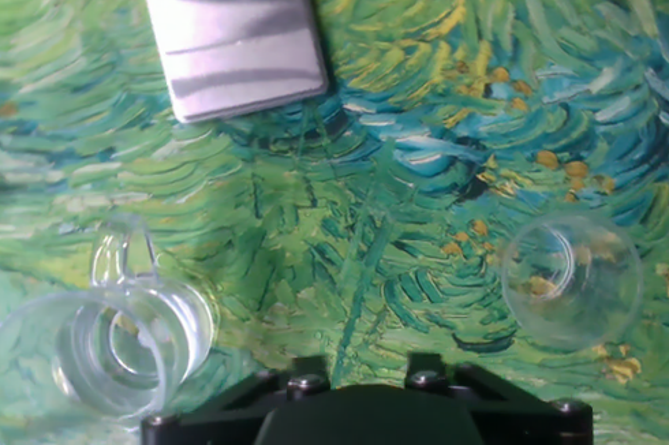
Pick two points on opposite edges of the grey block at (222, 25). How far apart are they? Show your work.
Actual span ≈ 10.8 cm
Edges: (155, 42), (312, 4)
Span in the image = √((312 - 155)² + (42 - 4)²) = 162 px
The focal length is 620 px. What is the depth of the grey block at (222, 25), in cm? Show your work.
Depth = focal length · actual span / span in the image = 620 · 10.8 / 162 = 41.3 cm
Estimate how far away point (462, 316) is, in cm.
42.6
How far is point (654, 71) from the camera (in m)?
0.429
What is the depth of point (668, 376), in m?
0.426
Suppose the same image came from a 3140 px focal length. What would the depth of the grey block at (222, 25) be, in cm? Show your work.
Depth = focal length · actual span / span in the image = 3140 · 10.8 / 162 = 209.3 cm
